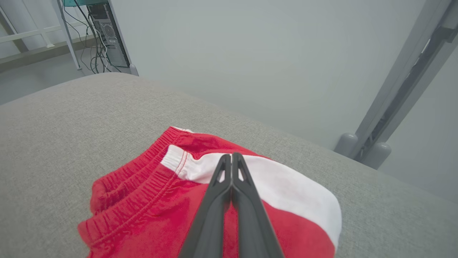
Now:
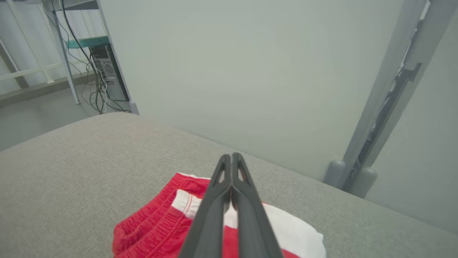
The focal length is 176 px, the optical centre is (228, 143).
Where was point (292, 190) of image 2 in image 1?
[300, 156]
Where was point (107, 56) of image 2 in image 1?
[106, 17]
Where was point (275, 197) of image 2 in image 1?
[282, 162]
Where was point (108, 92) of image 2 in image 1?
[109, 57]
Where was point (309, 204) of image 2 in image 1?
[319, 172]
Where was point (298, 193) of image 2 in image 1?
[308, 160]
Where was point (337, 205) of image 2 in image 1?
[352, 174]
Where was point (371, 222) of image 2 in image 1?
[390, 194]
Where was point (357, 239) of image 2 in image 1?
[374, 210]
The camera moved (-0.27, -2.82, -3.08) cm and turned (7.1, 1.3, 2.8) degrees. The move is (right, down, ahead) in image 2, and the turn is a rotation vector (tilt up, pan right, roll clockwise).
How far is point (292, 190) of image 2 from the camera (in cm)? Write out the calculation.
Match in image 1: (300, 156)
Lens distortion: small
Without the rotation = (300, 156) rotated by (-7.1, -1.3, -2.8) degrees = (298, 175)
Disparity in y = 175 - 190 = -15 px
Pixels from centre = 175 - 143 = 32 px
Depth = (focal length · move down - pixels from centre · move ahead) / disparity = (176 · (-2.82) - 32 · (-3.08)) / (-15) = (-496.32 - (-98.56)) / (-15) = -397.76 / (-15) = 26.5 cm
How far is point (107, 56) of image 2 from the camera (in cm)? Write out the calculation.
Match in image 1: (106, 17)
Lens distortion: too large to triangulate
Depth ≈ 108.0 cm
